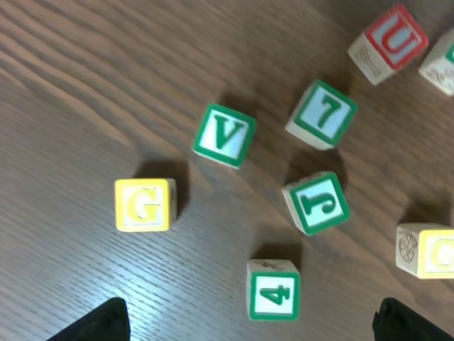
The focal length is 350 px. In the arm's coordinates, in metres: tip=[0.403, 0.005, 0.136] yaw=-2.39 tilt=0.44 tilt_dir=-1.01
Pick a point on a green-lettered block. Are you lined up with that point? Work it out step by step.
Green-lettered block: pixel (315, 199)
Spot straight below the gripper: (229, 240)
Offset right in the image ≈ 0.051 m
Offset up in the image ≈ 0.029 m
Image right, in the arm's axes = (cos(yaw), sin(yaw)) = (cos(-2.39), sin(-2.39)) = (-0.731, -0.683)
Image up, in the arm's axes = (-sin(yaw), cos(yaw)) = (0.683, -0.731)
Move = offset right * image right + offset up * image up = 0.051 * (-0.731, -0.683) + 0.029 * (0.683, -0.731) = (-0.017, -0.056) m
Goal = tip + move = (0.403, 0.005) + (-0.017, -0.056) = (0.386, -0.051) m
Length of the move = sqrt((-0.017)^2 + (-0.056)^2) = 0.059 m
Lined up (within 0.02 m)? 0.059 >= 0.02, so no
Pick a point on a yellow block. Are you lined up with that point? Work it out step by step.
Yellow block: pixel (142, 194)
Spot straight below the gripper: (229, 240)
Offset right in the image ≈ -0.051 m
Offset up in the image ≈ 0.031 m
Image right, in the arm's axes = (cos(yaw), sin(yaw)) = (cos(-2.39), sin(-2.39)) = (-0.731, -0.683)
Image up, in the arm's axes = (-sin(yaw), cos(yaw)) = (0.683, -0.731)
Move = offset right * image right + offset up * image up = -0.051 * (-0.731, -0.683) + 0.031 * (0.683, -0.731) = (0.058, 0.012) m
Goal = tip + move = (0.403, 0.005) + (0.058, 0.012) = (0.461, 0.017) m
Length of the move = sqrt(0.058^2 + 0.012^2) = 0.059 m
Lined up (within 0.02 m)? 0.059 >= 0.02, so no
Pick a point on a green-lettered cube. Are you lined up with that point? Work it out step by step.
Green-lettered cube: pixel (229, 127)
Spot straight below the gripper: (229, 240)
Offset right in the image ≈ -0.002 m
Offset up in the image ≈ 0.070 m
Image right, in the arm's axes = (cos(yaw), sin(yaw)) = (cos(-2.39), sin(-2.39)) = (-0.731, -0.683)
Image up, in the arm's axes = (-sin(yaw), cos(yaw)) = (0.683, -0.731)
Move = offset right * image right + offset up * image up = -0.002 * (-0.731, -0.683) + 0.070 * (0.683, -0.731) = (0.049, -0.050) m
Goal = tip + move = (0.403, 0.005) + (0.049, -0.050) = (0.452, -0.045) m
Length of the move = sqrt(0.049^2 + (-0.050)^2) = 0.070 m
Lined up (within 0.02 m)? 0.070 >= 0.02, so no
